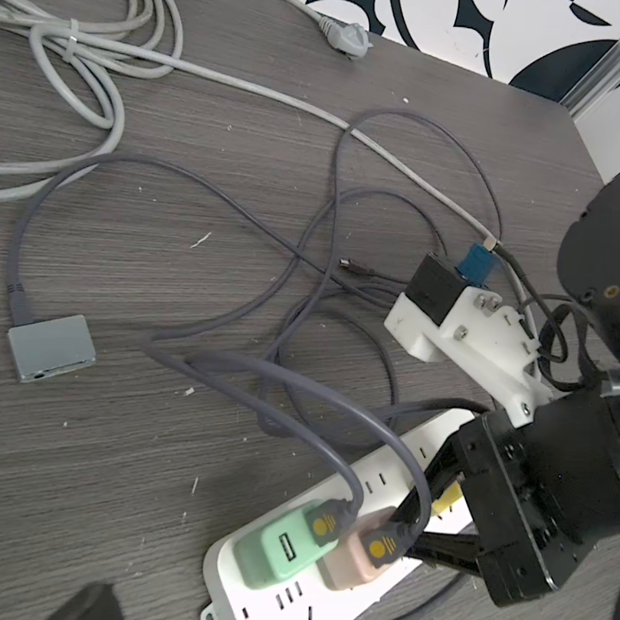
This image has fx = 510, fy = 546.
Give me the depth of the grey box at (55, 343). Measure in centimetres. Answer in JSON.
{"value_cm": 29.5}

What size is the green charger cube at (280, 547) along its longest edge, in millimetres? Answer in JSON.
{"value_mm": 59}

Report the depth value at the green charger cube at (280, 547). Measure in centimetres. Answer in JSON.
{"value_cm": 25.7}

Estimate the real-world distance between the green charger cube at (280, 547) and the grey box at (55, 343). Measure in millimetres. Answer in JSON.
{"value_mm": 169}

